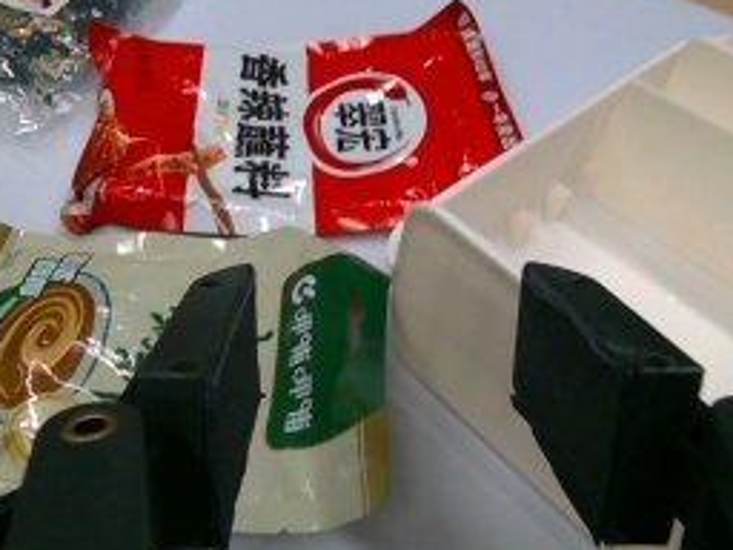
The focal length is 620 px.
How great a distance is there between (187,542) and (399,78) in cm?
30.5

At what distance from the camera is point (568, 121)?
25.2 centimetres

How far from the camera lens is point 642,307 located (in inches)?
10.09

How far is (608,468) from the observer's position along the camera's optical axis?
0.075m

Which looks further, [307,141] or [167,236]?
[307,141]

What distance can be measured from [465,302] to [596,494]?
94 mm

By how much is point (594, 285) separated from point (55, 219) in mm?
255

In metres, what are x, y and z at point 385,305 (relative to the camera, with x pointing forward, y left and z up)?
(0.210, -0.006, -0.010)

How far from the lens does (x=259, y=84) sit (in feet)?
1.101

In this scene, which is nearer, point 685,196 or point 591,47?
point 685,196

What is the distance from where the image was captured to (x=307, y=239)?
0.253 m

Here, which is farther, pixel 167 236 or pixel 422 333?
pixel 167 236

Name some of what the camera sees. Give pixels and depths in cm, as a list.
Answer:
- green pouch [118,313]: 23.1 cm

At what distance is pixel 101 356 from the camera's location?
216 millimetres

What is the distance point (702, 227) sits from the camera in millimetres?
259

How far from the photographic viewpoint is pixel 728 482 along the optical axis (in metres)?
0.063

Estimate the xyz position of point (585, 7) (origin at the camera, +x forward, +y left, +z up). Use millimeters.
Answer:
(419, -146, 179)

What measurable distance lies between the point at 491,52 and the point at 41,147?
261 millimetres
